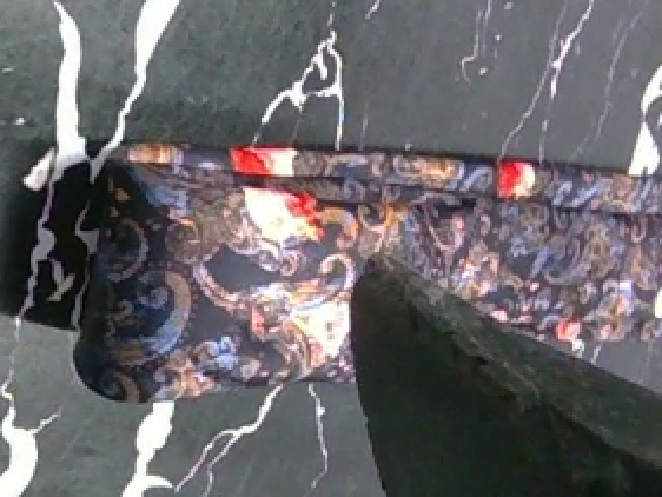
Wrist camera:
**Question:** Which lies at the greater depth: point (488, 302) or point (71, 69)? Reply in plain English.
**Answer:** Of point (488, 302) and point (71, 69), the one sitting further away is point (488, 302).

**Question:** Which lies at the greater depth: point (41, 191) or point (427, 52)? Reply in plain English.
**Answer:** Of point (41, 191) and point (427, 52), the one sitting further away is point (427, 52).

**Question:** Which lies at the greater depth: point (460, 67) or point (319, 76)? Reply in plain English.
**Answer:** Of point (460, 67) and point (319, 76), the one sitting further away is point (460, 67).

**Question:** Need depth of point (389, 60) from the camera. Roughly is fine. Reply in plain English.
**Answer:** Relative to the camera, point (389, 60) sits at a depth of 9 in.

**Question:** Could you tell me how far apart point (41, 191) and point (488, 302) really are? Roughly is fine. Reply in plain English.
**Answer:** The estimated distance from point (488, 302) to point (41, 191) is 6 in.

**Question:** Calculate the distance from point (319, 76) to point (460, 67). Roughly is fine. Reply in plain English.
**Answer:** The straight-line distance between point (319, 76) and point (460, 67) is 2 in.

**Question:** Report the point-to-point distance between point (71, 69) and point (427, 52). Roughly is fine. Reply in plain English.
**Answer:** distance from point (71, 69) to point (427, 52) is roughly 4 in

